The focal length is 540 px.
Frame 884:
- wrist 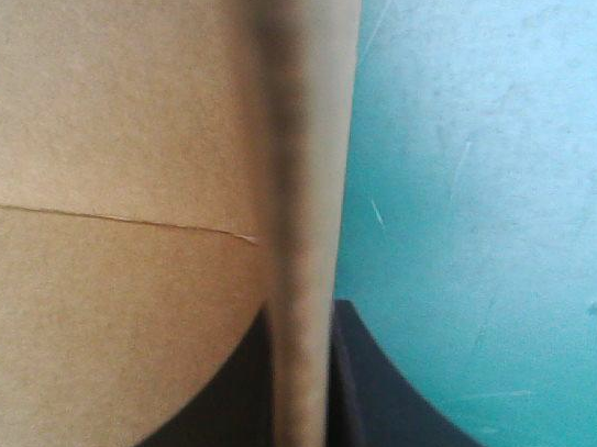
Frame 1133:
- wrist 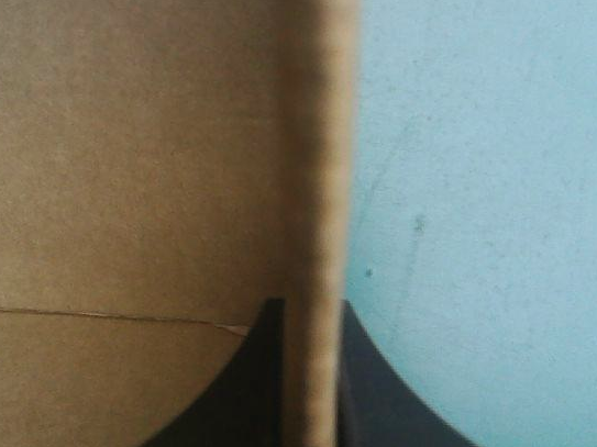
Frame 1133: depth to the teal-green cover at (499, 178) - 11.7 inches
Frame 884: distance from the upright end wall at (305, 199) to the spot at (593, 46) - 3.8 inches
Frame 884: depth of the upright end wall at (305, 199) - 6.8 inches
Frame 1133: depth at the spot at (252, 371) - 3.5 inches
